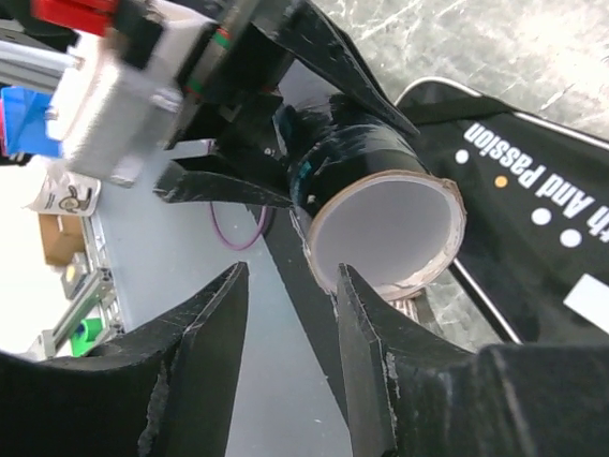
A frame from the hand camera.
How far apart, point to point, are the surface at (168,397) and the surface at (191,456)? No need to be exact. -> 2 cm
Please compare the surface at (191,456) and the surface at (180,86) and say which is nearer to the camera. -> the surface at (191,456)
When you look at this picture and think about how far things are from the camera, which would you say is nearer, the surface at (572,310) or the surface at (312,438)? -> the surface at (572,310)
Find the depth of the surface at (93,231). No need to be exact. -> 87 cm
